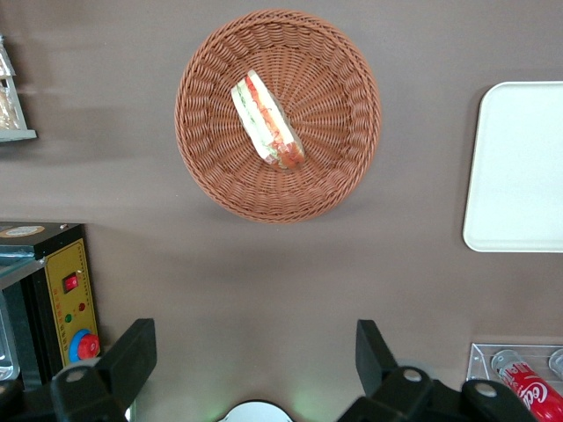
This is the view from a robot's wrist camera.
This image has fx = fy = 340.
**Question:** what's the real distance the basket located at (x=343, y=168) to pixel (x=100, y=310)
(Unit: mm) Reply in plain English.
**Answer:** roughly 516 mm

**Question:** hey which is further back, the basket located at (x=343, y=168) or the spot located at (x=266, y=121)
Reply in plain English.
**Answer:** That would be the basket.

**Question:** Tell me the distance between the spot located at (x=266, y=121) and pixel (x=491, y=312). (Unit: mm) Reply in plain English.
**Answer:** Best guess: 512 mm.

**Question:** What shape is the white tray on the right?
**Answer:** Rectangular with rounded corners

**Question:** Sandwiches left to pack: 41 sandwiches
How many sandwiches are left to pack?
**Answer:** There are 41 sandwiches left to pack.

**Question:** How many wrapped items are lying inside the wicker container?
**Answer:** There is one wrapped item inside it.

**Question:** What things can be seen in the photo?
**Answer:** Wicker basket, wrapped sandwich, white tray, black and yellow machine, red drink bottle, black gripper fingers

